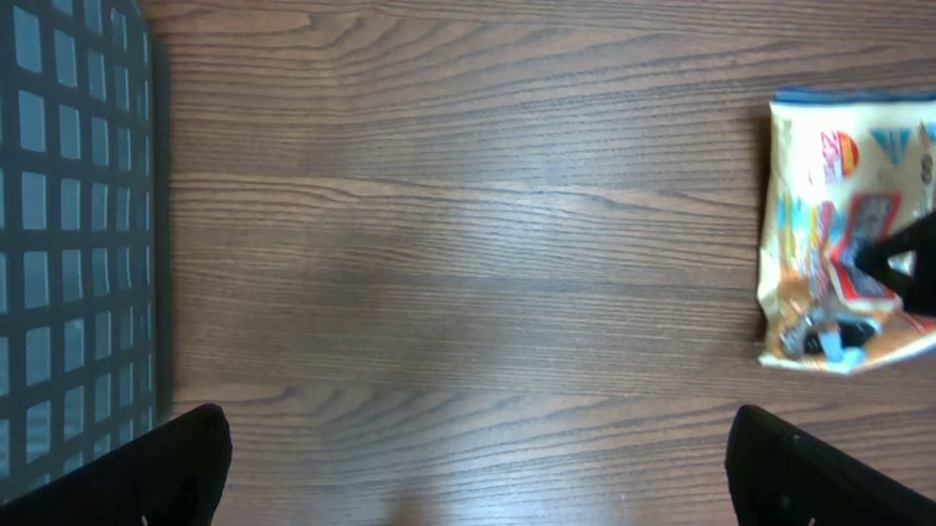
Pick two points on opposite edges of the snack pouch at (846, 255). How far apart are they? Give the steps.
Real span ≈ 21.4 cm
Opposite edges: (846, 95), (846, 373)
Apparent span = 373 − 95 = 278 px
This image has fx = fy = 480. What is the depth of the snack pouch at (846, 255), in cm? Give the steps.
Depth = focal length × real span / apparent span = 480 × 21.4 / 278 = 36.9 cm
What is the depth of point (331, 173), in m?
0.359
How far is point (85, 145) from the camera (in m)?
0.252
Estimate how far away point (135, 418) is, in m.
0.299
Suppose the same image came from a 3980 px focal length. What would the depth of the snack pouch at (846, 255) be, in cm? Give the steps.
Depth = focal length × real span / apparent span = 3980 × 21.4 / 278 = 306.4 cm
